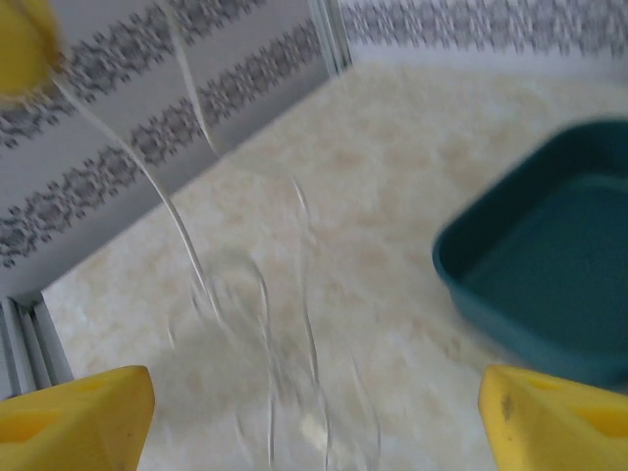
Prompt: Point to the teal tray, then give the depth in cm. If something is missing from the image, reply unknown.
Response: column 530, row 265, 34.4 centimeters

Prompt: distance between pixel column 248, row 360 and pixel column 267, row 395? Use cm. Just the number.
Response: 4.4

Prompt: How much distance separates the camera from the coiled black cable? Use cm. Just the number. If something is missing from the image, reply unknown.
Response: unknown

Prompt: Give me the range from the camera to pixel column 51, row 284. Use cm. Just the number.
Response: 61.2

